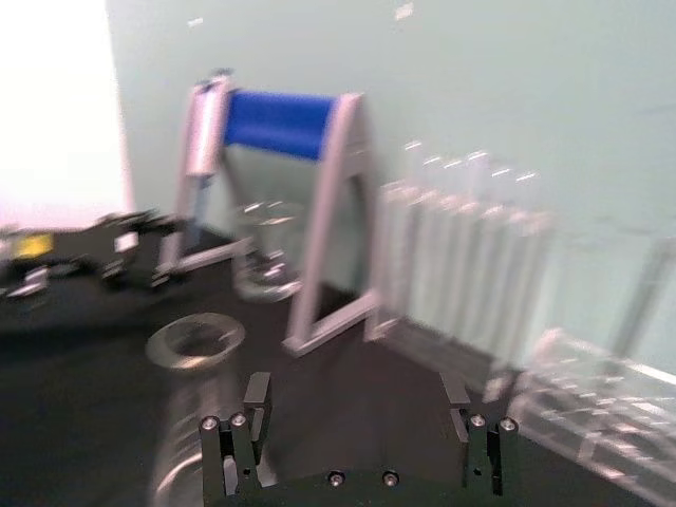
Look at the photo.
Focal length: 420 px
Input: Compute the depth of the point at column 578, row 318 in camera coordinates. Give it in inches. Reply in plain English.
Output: Relative to the camera, the point at column 578, row 318 sits at a depth of 15.7 inches.
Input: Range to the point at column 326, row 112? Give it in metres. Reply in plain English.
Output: Measured from the camera, the point at column 326, row 112 is 0.432 metres away.
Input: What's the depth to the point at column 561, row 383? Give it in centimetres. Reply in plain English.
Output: Looking through the camera, the point at column 561, row 383 is about 40.7 centimetres away.
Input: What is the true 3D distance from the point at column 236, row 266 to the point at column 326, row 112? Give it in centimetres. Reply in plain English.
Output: A straight line from the point at column 236, row 266 to the point at column 326, row 112 would be 32.8 centimetres long.
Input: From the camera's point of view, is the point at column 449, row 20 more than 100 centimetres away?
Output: Nope.
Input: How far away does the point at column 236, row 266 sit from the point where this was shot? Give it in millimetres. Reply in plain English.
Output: The point at column 236, row 266 sits 670 millimetres from the camera.
